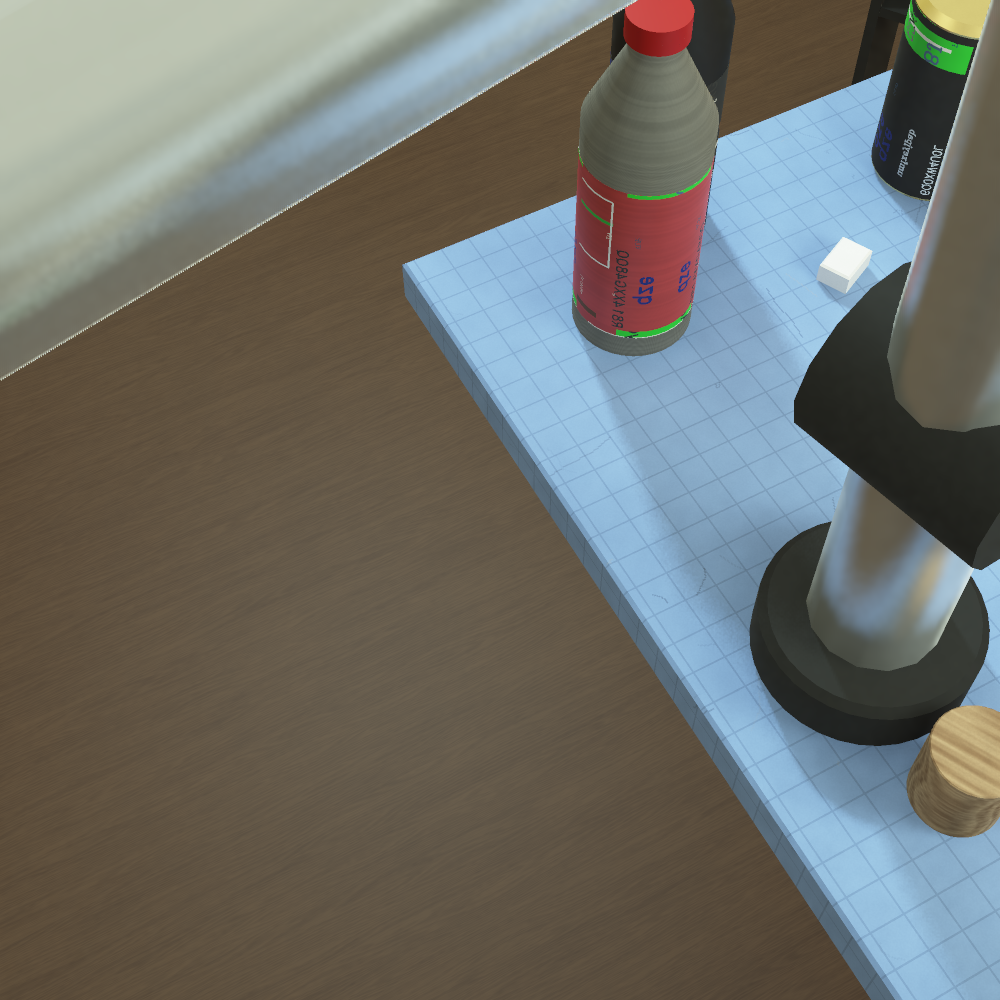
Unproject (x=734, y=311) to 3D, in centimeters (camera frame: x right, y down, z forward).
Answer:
(12.7, -10.2, 80.8)

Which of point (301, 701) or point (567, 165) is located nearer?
point (301, 701)

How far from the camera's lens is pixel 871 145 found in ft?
2.88

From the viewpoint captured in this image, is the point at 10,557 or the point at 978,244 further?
the point at 10,557

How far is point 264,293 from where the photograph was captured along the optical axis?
2.03 meters

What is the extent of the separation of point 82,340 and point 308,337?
302 millimetres

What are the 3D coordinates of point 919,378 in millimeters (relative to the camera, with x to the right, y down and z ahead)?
(140, -41, 497)

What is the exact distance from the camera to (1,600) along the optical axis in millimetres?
1767

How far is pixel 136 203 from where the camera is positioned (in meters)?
0.23

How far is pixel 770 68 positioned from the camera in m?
2.27

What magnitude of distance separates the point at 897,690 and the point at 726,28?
32.6 centimetres

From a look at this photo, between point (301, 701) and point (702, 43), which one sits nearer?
point (702, 43)

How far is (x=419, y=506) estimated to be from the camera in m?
1.83

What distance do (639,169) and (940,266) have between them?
0.810 feet

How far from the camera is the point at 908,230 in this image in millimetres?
839

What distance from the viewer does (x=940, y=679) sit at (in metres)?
0.65

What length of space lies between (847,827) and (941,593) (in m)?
0.12

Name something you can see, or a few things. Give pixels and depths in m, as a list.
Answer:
- cylinder [959,773]: 0.611 m
- block [844,265]: 0.807 m
